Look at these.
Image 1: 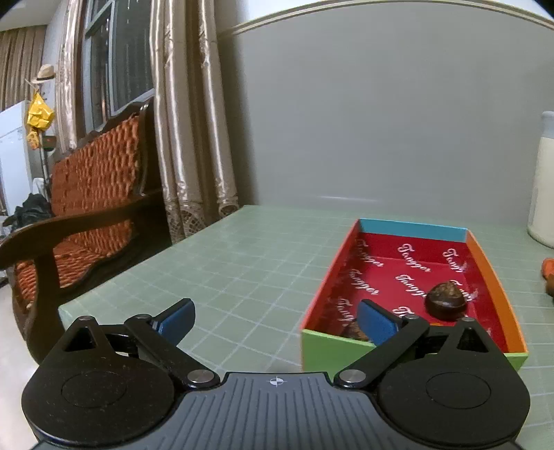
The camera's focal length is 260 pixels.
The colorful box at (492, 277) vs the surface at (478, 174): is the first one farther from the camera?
Nope.
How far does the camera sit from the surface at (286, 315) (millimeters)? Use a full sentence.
The z-distance from the camera to the surface at (286, 315) is 264 mm.
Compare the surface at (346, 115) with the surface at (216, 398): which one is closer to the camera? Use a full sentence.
Comparing the surface at (346, 115) with the surface at (216, 398), the nearer to the camera is the surface at (216, 398).
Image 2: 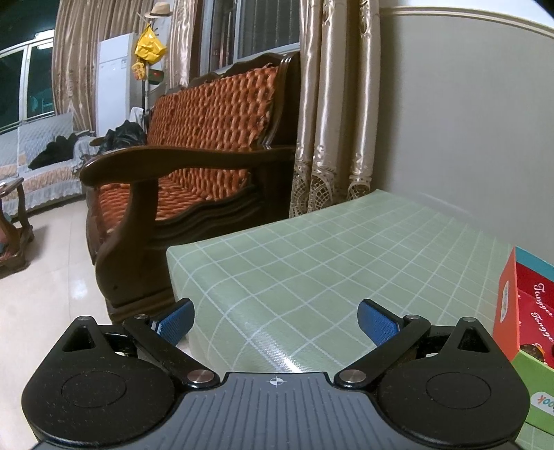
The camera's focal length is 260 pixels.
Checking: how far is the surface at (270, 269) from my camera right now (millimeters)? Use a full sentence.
From the lens, the surface at (270, 269) is about 280 mm away.
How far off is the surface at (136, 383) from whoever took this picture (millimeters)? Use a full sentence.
Looking through the camera, the surface at (136, 383) is about 52 mm away.
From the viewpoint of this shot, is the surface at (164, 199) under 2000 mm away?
Yep.
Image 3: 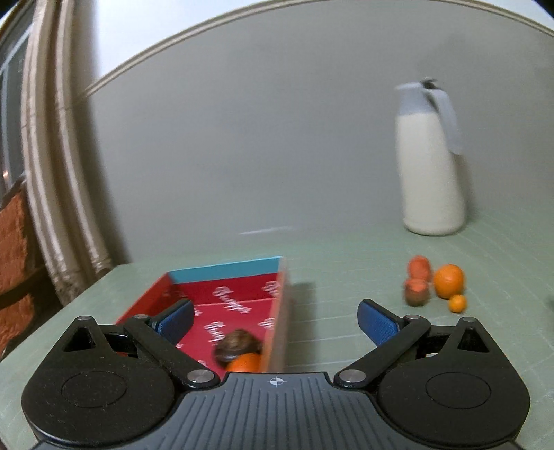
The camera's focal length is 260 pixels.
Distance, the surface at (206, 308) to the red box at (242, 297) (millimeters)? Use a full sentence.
The 3D distance between the surface at (206, 308) and the red box at (242, 297) comes to 52 mm.
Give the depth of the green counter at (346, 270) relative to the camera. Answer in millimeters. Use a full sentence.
The green counter at (346, 270) is at a depth of 361 mm.
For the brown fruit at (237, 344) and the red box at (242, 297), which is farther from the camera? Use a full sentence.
Of the brown fruit at (237, 344) and the red box at (242, 297), the more distant from the viewpoint is the red box.
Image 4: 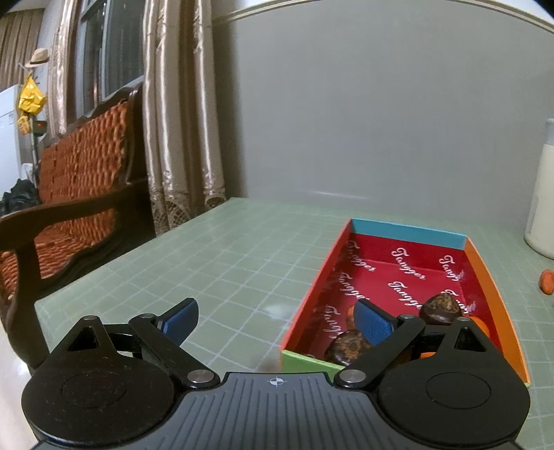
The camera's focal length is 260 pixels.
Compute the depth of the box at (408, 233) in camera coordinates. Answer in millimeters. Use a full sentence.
Relative to the camera, the box at (408, 233) sits at a depth of 302 mm.
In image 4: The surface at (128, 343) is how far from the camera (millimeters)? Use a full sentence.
Looking through the camera, the surface at (128, 343) is about 81 mm away.
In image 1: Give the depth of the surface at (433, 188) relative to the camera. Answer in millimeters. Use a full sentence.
Measured from the camera, the surface at (433, 188) is 496 mm away.
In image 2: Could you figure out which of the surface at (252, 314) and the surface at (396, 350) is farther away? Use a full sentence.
Out of the surface at (252, 314) and the surface at (396, 350), the one further from the camera is the surface at (252, 314).
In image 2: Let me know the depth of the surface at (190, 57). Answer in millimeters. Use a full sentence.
The surface at (190, 57) lies at roughly 1379 mm from the camera.
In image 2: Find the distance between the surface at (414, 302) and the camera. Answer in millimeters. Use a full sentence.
The camera is separated from the surface at (414, 302) by 237 mm.
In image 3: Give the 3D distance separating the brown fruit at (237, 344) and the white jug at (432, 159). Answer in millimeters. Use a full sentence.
The 3D distance between the brown fruit at (237, 344) and the white jug at (432, 159) comes to 378 mm.
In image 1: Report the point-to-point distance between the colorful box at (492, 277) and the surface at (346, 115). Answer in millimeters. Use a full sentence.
Going straight from the colorful box at (492, 277) to the surface at (346, 115) covers 484 mm.
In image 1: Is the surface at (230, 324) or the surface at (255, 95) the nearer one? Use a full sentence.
Looking at the surface at (230, 324) and the surface at (255, 95), the camera sits closer to the surface at (230, 324).
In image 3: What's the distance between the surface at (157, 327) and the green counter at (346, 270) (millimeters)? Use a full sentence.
The distance separating the surface at (157, 327) and the green counter at (346, 270) is roughly 306 mm.
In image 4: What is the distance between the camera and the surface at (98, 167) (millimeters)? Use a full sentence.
The distance from the camera to the surface at (98, 167) is 737 mm.
